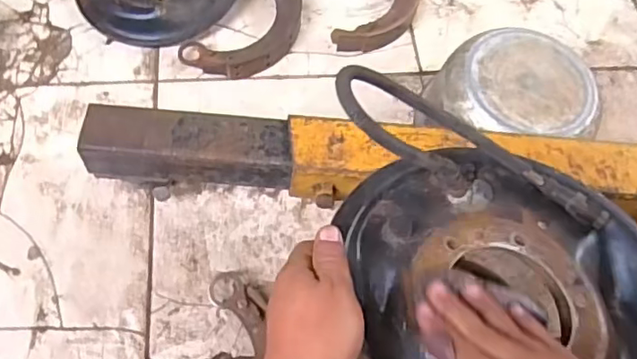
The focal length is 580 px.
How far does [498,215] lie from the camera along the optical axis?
481mm

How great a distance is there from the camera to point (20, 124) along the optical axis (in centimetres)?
78.6

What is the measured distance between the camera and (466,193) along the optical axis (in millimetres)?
479

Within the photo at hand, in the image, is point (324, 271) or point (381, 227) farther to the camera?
point (381, 227)

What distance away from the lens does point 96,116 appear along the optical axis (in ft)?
2.020

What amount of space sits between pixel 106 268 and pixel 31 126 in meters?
0.239

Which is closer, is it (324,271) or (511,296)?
(324,271)

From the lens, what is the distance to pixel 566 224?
1.575 ft

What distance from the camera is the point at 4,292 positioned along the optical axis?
0.687 meters

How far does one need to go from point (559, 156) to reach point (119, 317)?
541 millimetres

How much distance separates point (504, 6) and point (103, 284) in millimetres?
754

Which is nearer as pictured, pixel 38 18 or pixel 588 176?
pixel 588 176

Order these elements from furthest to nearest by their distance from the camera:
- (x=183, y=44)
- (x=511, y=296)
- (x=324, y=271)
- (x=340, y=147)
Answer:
(x=183, y=44)
(x=340, y=147)
(x=511, y=296)
(x=324, y=271)

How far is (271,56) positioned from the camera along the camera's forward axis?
0.865m

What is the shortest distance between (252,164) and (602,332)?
0.355 m

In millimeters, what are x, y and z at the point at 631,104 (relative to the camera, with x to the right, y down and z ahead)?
(475, -116, 919)

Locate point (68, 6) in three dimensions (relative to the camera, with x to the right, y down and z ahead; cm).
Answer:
(-39.3, -27.1, 87.4)

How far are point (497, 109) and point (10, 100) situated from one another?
668 millimetres

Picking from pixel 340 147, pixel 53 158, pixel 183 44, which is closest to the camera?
pixel 340 147

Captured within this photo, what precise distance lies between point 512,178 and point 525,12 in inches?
22.38

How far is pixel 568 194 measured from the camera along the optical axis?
48.5 centimetres

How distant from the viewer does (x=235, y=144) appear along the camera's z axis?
2.061 ft

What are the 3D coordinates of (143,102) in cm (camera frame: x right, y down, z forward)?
(-25.5, -11.2, 82.5)
